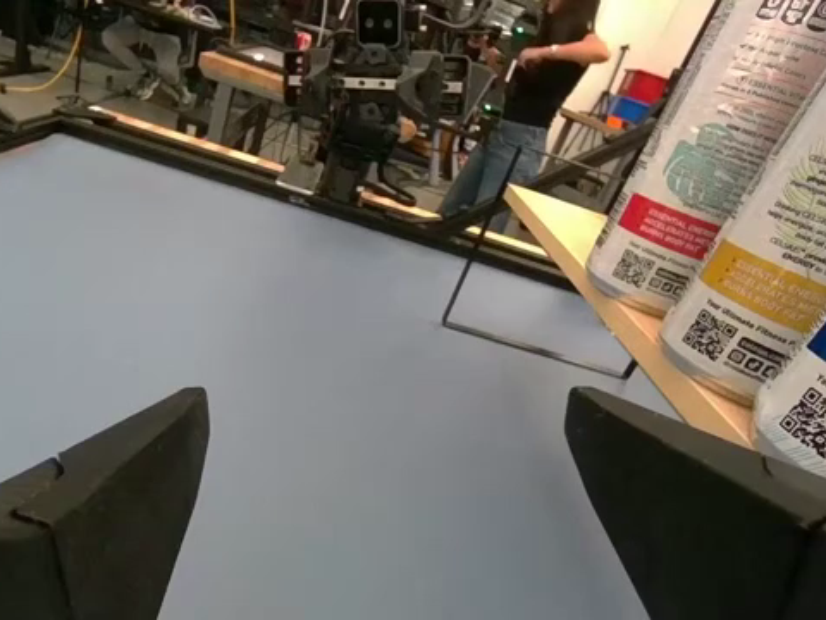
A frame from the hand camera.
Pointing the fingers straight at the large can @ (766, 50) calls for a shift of 0.162 m to the right and 0.080 m up.
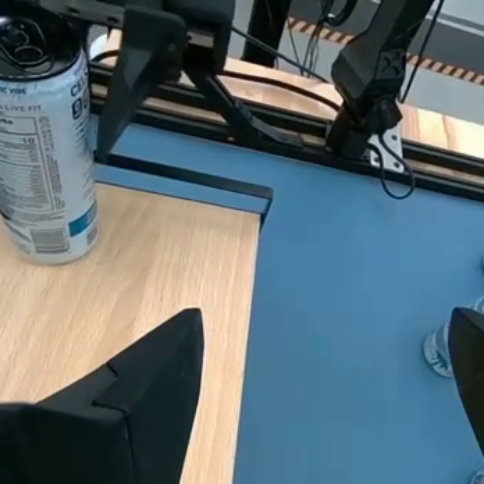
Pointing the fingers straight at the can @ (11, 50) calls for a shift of 0.127 m to the left and 0.069 m up.
